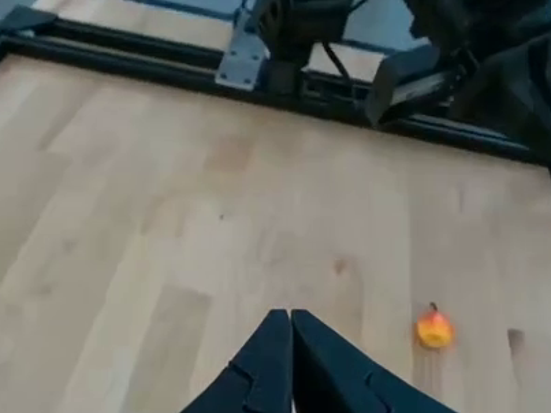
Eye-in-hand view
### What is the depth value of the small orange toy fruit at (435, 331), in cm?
39.1 centimetres

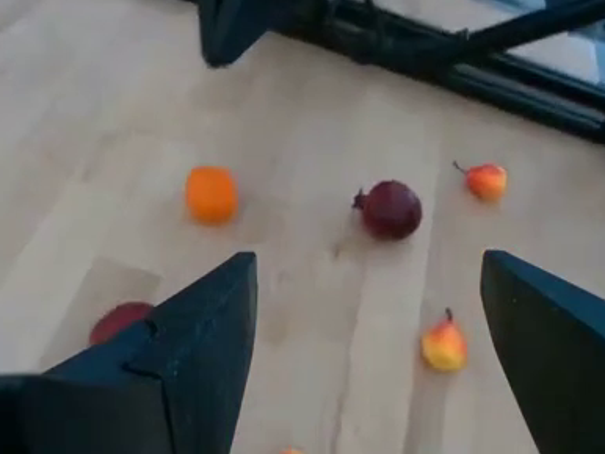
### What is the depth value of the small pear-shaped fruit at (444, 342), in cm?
34.9 centimetres

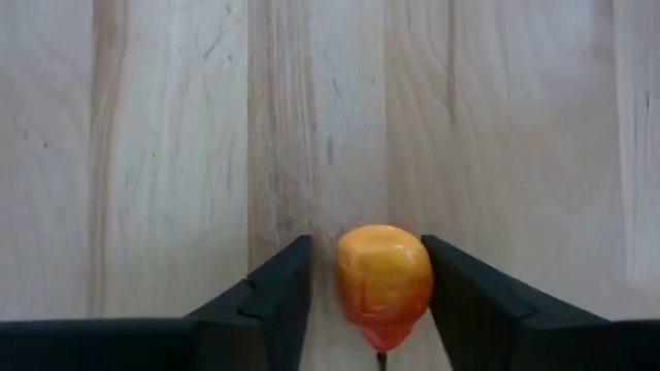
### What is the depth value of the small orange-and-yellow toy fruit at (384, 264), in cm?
9.0 centimetres

